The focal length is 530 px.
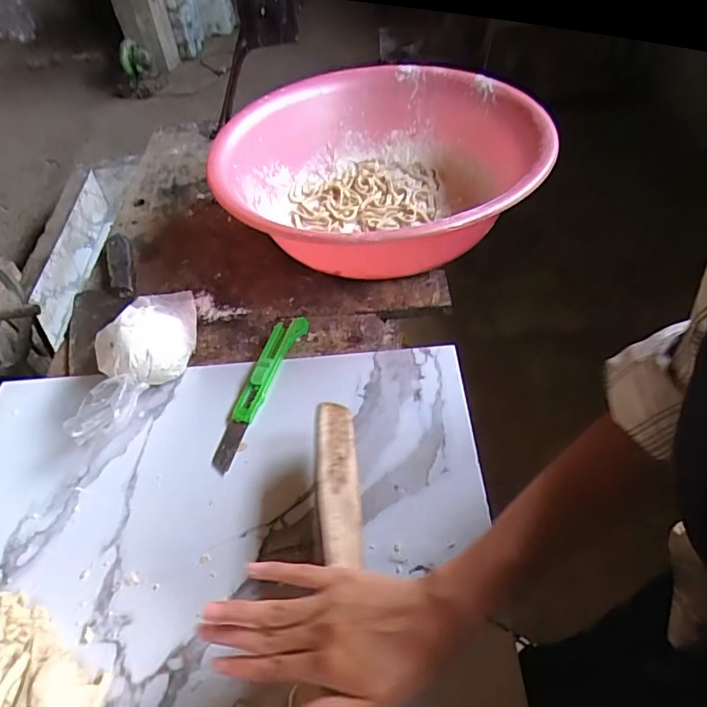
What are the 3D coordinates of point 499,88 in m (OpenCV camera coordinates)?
(0.199, -0.361, 0.725)

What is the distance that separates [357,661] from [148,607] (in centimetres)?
19.1

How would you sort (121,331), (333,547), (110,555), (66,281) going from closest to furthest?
(333,547), (110,555), (121,331), (66,281)

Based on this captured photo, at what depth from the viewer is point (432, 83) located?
78.1 centimetres

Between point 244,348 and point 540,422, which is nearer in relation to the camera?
point 244,348

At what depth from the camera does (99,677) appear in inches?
15.25

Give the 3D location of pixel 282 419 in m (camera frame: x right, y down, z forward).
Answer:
(-0.069, 0.064, 0.516)

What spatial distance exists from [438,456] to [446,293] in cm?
22.9

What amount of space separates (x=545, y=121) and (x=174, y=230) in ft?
1.688

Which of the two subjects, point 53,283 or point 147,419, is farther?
point 53,283

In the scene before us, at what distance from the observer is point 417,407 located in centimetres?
51.7

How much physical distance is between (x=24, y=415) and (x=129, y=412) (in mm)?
119

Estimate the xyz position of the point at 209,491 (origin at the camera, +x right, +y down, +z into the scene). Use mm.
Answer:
(-129, 124, 477)

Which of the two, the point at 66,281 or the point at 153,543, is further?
the point at 66,281

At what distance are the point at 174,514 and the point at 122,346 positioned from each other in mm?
169

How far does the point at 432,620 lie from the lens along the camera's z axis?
0.335m

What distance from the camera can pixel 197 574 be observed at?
0.432 m

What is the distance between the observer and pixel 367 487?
46.5 cm

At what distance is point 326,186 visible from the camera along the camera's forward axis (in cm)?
80.3

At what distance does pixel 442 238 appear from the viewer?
55.1 centimetres

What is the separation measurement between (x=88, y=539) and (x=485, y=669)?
336 mm

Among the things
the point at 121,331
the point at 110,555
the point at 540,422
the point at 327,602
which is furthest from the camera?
the point at 540,422

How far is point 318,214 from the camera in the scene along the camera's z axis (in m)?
0.744
